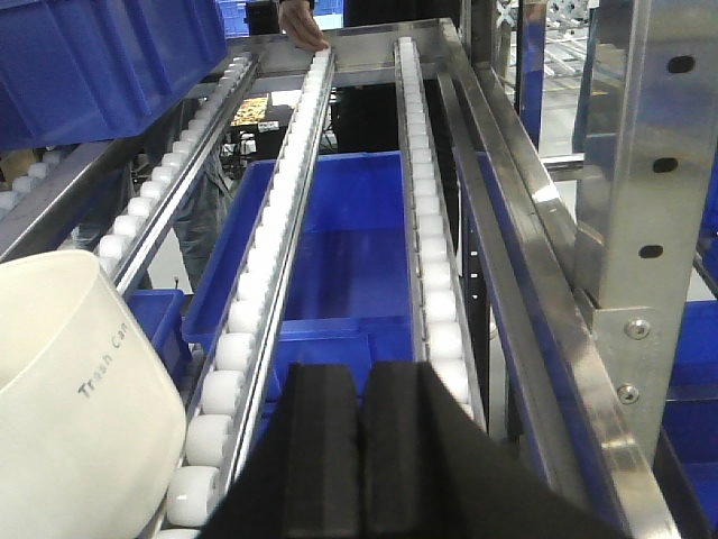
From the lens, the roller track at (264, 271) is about 17.9 inches away.
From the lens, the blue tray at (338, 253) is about 43.2 inches away.
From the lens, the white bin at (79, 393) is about 9.1 inches away.
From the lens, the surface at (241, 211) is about 38.7 inches away.
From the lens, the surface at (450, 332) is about 14.8 inches away.
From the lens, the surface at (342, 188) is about 44.1 inches away.
